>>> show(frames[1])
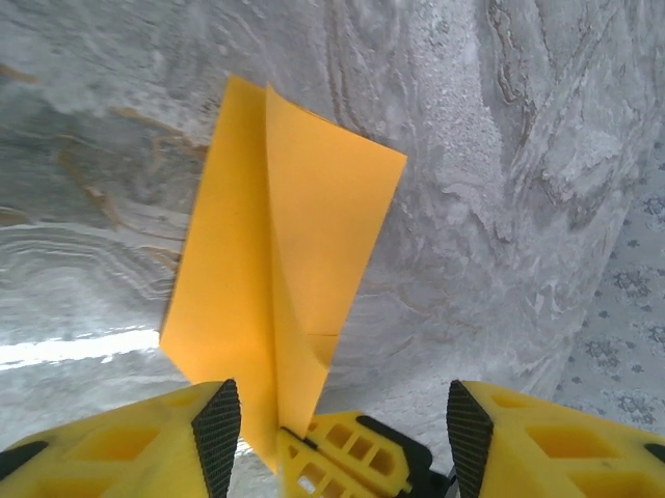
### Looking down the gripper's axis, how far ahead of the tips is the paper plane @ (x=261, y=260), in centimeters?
7.8 cm.

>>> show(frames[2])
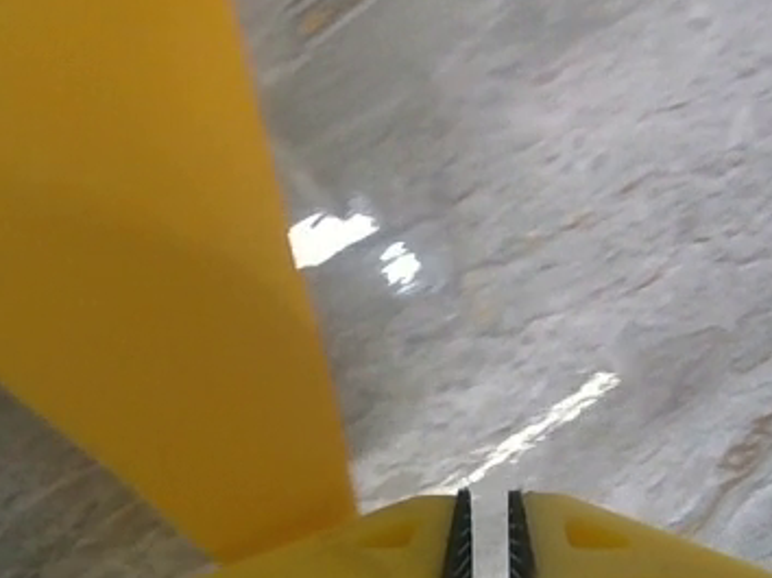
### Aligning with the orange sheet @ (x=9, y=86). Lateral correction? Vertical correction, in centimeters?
3.6 cm to the left; 5.3 cm up.

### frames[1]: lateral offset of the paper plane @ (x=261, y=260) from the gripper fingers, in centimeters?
3.3 cm to the left.

